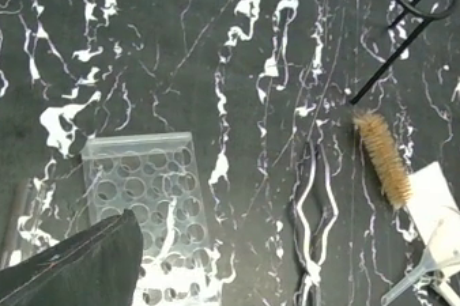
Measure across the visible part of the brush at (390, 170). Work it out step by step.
True size ≈ 9.3 cm
Edge pixels: (365, 112), (405, 204)
Apparent size = √((405 - 365)² + (204 - 112)²) = 100 px
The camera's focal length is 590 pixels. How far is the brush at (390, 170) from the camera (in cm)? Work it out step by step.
Distance from the camera = focal length · true size / apparent size = 590 · 9.3 / 100 = 54.9 cm
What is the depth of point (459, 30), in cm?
66.7
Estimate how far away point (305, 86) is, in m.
0.55
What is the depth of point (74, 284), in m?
0.11
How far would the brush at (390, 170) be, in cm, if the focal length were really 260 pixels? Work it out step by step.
Distance from the camera = focal length · true size / apparent size = 260 · 9.3 / 100 = 24.2 cm
